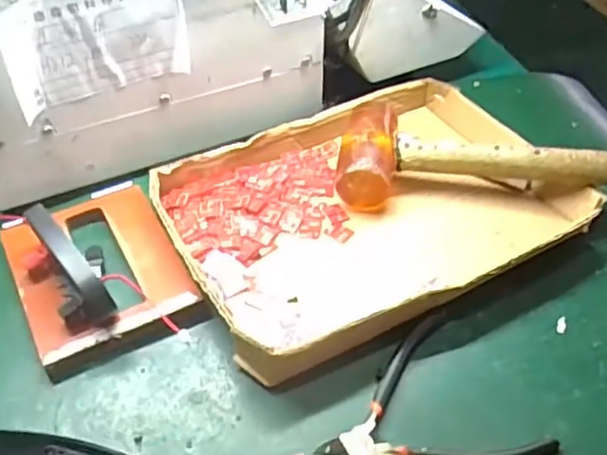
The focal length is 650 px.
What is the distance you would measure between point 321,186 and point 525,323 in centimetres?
21.3

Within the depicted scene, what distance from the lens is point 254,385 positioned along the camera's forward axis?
0.463 m

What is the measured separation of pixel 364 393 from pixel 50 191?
0.321m

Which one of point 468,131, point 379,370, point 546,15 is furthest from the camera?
point 546,15

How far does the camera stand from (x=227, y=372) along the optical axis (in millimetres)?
470

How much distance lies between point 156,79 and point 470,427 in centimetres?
36.9

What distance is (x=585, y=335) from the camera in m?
0.490

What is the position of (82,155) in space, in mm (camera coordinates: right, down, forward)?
(-190, -62, 565)

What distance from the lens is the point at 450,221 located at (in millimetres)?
565

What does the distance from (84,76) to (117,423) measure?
26.8cm

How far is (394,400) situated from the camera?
0.449 metres

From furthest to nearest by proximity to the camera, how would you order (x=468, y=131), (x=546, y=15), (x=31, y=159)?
(x=546, y=15), (x=468, y=131), (x=31, y=159)

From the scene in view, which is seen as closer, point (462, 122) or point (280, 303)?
point (280, 303)

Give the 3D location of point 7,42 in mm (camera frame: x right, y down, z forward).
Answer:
(-208, -130, 462)

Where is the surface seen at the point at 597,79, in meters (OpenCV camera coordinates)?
(0.832, -0.419, 1.842)

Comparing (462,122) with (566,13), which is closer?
(462,122)

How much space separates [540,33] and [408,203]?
183.6cm

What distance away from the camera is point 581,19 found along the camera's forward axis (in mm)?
2264

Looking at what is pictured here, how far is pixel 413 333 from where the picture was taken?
1.573 feet

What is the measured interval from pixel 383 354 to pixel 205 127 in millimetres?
277

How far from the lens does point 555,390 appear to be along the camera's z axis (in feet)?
1.495

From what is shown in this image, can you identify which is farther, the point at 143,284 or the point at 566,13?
the point at 566,13

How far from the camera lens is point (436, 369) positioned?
469 mm
